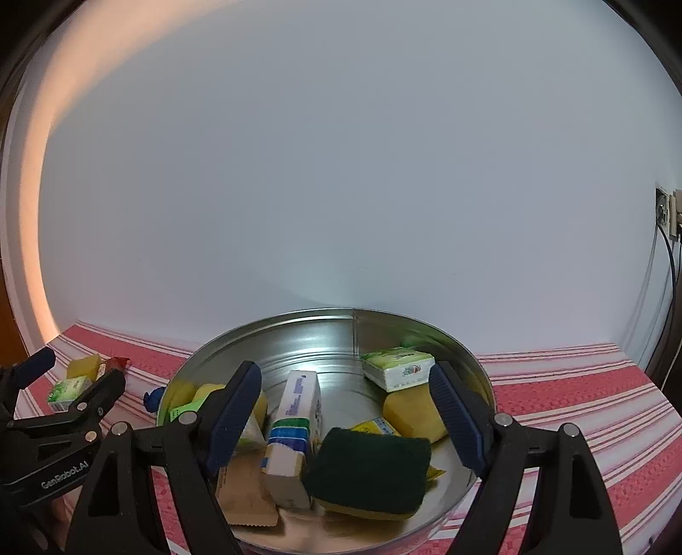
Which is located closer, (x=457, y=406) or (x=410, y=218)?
(x=457, y=406)

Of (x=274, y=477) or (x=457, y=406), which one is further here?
(x=274, y=477)

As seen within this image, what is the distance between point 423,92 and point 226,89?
0.745 ft

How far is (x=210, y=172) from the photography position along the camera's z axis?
0.268m

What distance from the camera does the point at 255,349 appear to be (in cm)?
29.0

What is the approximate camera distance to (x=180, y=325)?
0.370 meters

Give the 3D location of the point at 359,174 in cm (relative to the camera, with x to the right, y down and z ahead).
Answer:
(1.4, -12.6, 25.4)

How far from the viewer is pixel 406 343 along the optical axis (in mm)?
283

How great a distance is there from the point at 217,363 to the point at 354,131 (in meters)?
0.283

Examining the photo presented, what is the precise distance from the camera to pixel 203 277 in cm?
32.8

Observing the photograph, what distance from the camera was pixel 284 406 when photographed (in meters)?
0.194

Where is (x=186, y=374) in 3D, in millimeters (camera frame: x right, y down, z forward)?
(-151, 74, 210)

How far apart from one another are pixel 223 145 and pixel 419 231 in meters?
0.253

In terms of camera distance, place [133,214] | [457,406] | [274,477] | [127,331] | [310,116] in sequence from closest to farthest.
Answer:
[457,406]
[274,477]
[310,116]
[133,214]
[127,331]

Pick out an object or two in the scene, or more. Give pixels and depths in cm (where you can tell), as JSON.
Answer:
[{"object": "dark-green-topped sponge", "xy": [371, 465]}, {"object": "white-and-blue box", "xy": [294, 431], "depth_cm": 16.7}, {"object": "green tissue pack", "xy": [399, 367], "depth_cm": 23.7}, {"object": "round metal tin", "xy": [354, 314], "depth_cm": 31.0}, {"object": "brown packet", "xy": [247, 500]}, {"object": "yellow sponge", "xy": [416, 412], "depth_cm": 21.1}]

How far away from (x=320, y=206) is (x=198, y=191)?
0.166 m

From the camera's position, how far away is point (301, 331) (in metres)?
0.312

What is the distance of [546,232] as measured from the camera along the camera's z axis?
0.789ft
